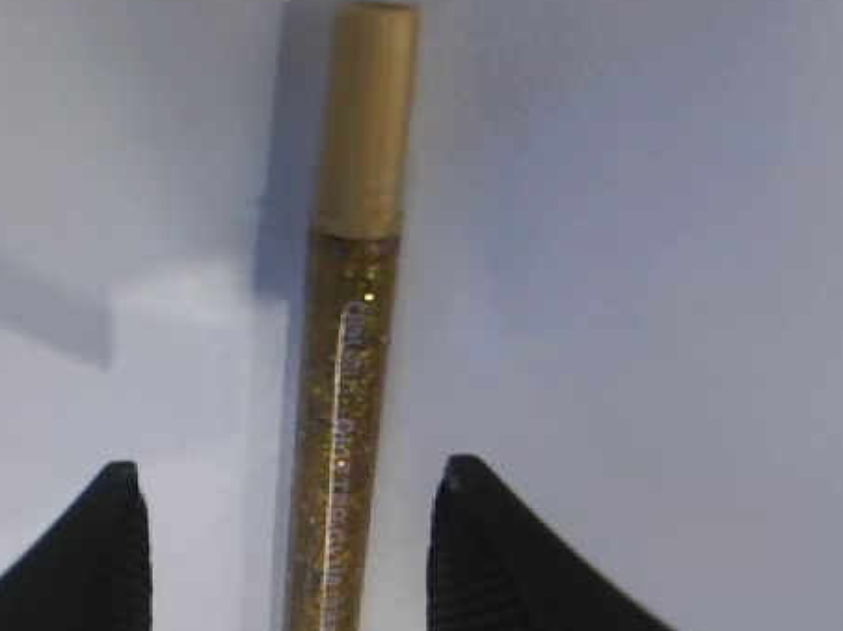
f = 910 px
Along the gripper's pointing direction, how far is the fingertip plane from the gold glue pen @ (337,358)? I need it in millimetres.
~26 mm

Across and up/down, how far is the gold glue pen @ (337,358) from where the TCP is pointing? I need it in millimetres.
right 9 mm, up 5 mm

